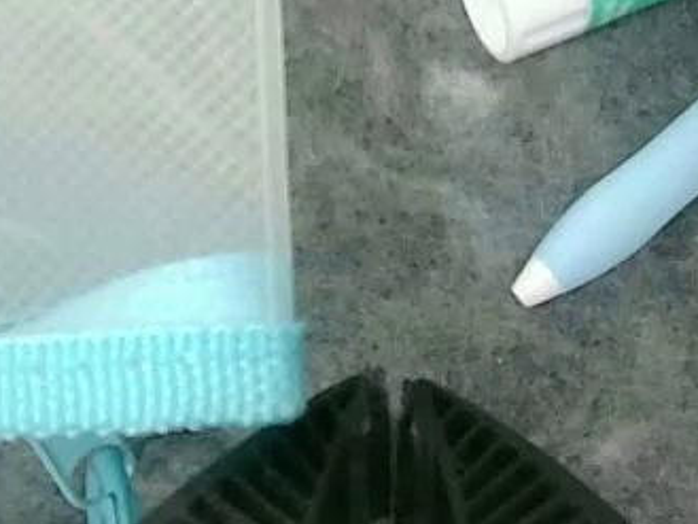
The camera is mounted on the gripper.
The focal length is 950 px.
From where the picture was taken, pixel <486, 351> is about 13.9 cm away.
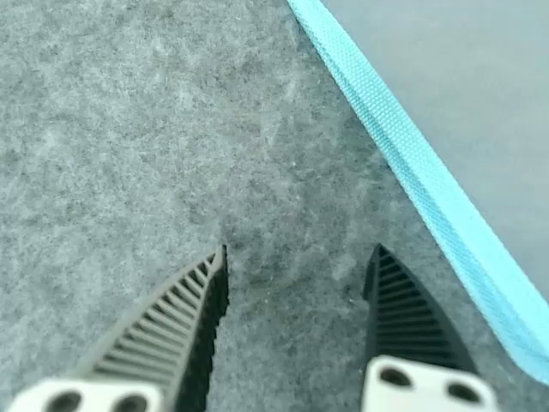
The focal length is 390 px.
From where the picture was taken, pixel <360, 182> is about 15.4 cm away.
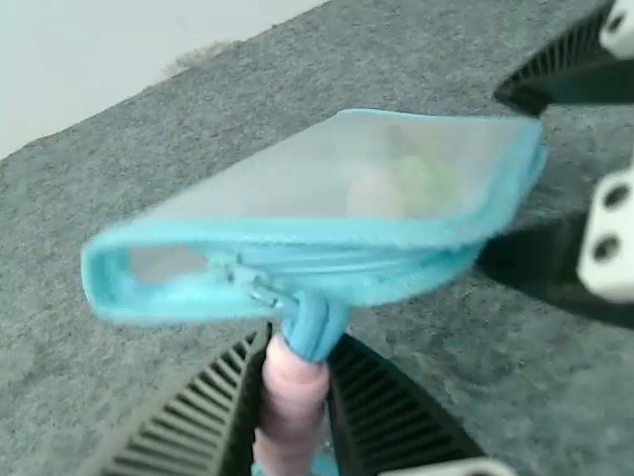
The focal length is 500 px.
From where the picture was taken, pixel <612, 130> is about 25.2 cm away.
